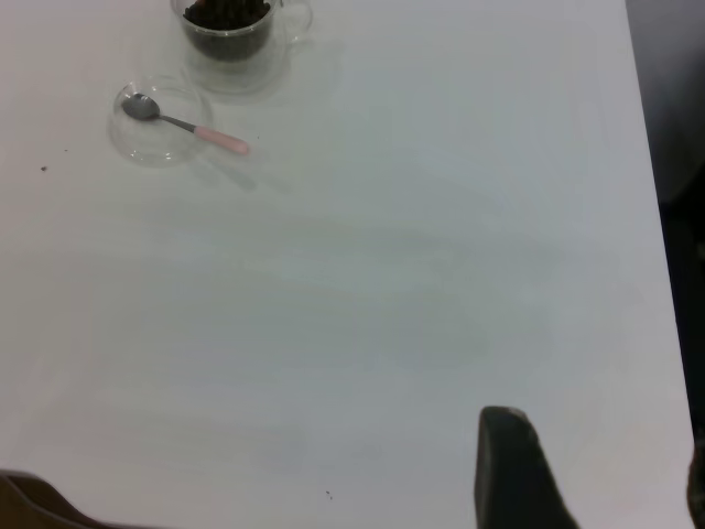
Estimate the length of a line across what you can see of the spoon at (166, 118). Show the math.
True span ≈ 11.0 cm
Edge pixels: (125, 100), (240, 153)
Apparent span = √((240 − 125)² + (153 − 100)²) = 127 px
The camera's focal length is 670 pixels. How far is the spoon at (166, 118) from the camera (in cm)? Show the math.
Depth = focal length × true span ÷ apparent span = 670 × 11.0 ÷ 127 = 58.0 cm
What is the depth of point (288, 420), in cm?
46.3
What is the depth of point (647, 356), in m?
0.501
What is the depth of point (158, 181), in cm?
55.0
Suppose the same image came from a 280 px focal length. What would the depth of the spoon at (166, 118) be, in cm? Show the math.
Depth = focal length × true span ÷ apparent span = 280 × 11.0 ÷ 127 = 24.3 cm
